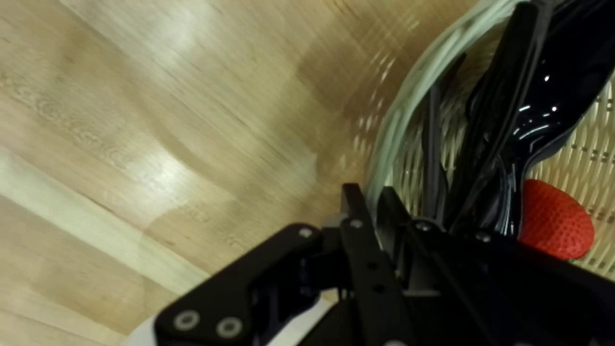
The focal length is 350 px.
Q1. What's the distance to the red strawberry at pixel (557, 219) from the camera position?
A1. Around 18.5 cm

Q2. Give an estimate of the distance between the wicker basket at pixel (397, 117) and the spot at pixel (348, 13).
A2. Around 5.7 cm

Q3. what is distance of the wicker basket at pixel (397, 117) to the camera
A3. Around 15.4 cm

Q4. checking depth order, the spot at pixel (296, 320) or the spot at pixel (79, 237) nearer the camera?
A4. The spot at pixel (79, 237)

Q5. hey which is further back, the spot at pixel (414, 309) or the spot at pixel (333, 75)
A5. The spot at pixel (333, 75)

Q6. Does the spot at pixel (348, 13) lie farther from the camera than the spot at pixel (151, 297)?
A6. No

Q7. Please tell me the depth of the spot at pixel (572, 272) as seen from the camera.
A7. Around 10.2 cm

